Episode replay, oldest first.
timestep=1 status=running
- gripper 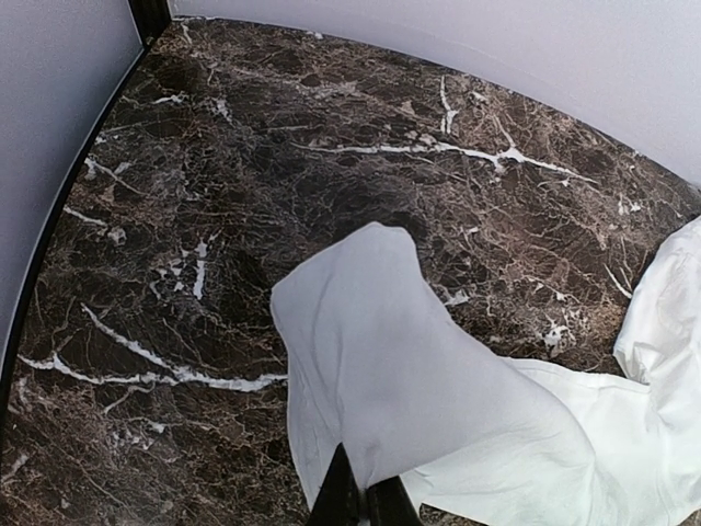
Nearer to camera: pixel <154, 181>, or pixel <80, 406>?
pixel <80, 406>
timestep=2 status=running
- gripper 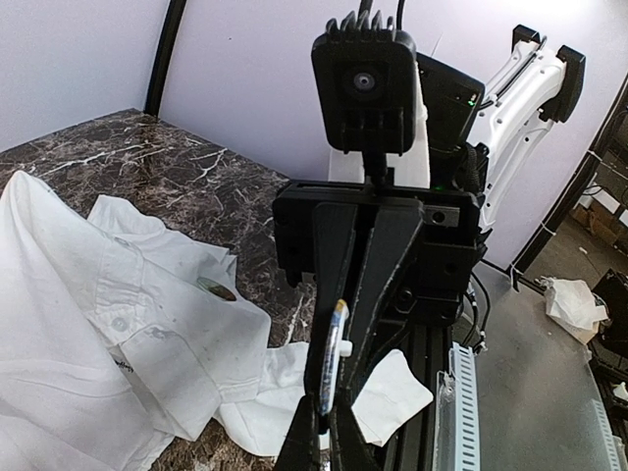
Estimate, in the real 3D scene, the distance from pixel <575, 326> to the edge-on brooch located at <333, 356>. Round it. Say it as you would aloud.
seventy-nine centimetres
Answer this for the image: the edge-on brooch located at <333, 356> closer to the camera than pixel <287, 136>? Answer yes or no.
yes
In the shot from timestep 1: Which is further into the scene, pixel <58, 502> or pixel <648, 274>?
pixel <648, 274>
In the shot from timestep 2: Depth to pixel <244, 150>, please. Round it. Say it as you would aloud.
seventy-seven centimetres
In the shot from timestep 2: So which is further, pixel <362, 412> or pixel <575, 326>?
pixel <575, 326>
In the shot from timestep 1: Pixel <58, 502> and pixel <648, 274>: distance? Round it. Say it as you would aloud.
fifty-four centimetres
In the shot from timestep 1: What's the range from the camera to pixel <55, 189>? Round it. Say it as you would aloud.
twenty-seven centimetres
